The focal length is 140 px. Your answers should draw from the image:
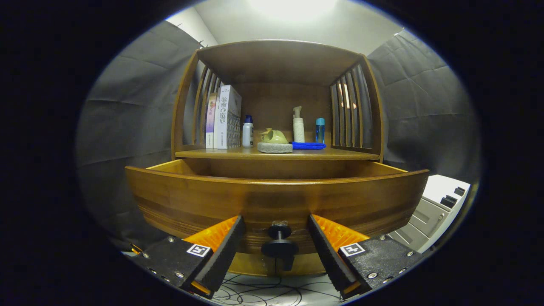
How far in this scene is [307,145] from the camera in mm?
469

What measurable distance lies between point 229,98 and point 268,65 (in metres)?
0.22

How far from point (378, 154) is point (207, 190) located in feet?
1.25

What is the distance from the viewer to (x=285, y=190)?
5.50 inches

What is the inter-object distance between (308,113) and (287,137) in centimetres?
17.2

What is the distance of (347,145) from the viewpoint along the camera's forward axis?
0.49 meters

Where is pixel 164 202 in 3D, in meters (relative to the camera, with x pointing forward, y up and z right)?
(0.146, -0.073, -0.162)

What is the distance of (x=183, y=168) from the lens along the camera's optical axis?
0.956 ft

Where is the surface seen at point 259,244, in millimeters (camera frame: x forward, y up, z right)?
(152, -132, -21)

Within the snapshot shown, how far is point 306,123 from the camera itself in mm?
626

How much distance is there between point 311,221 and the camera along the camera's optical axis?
5.25 inches

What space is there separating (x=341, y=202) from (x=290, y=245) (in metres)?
0.08

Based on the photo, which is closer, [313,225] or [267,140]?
[313,225]

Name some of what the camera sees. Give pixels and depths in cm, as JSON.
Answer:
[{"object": "worktop", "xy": [276, 154], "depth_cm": 29.3}, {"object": "dark knob", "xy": [279, 245], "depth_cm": 10.8}]

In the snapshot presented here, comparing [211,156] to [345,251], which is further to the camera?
[211,156]

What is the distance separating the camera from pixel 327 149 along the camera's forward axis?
46.7 cm

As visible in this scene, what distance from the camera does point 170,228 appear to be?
15.3 centimetres

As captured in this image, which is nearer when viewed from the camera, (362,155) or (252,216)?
(252,216)
